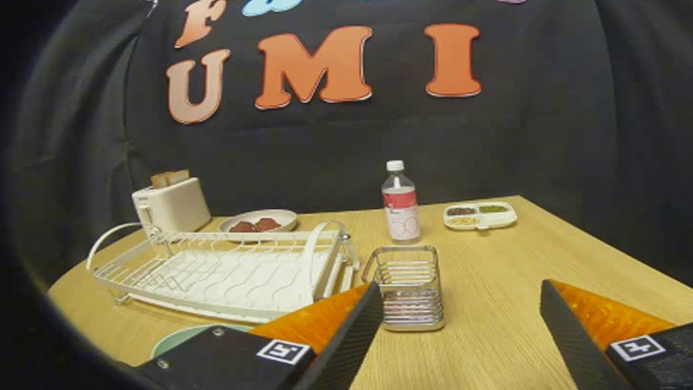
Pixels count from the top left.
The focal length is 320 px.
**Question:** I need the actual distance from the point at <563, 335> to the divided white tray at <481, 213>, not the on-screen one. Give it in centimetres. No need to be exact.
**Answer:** 58 centimeters

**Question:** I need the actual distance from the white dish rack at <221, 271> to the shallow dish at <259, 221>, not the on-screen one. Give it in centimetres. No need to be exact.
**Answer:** 27 centimeters

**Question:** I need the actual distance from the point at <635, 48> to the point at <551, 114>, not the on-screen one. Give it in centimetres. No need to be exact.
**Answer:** 35 centimeters

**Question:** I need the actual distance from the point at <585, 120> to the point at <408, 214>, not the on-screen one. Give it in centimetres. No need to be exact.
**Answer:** 63 centimeters

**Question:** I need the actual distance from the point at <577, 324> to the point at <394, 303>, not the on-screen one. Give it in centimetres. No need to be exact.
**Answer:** 24 centimeters

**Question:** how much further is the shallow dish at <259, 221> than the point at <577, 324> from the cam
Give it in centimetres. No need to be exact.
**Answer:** 69 centimeters

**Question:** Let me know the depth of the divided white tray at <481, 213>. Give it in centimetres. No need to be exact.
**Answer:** 63 centimeters

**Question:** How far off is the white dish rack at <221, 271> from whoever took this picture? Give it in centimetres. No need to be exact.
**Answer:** 51 centimeters

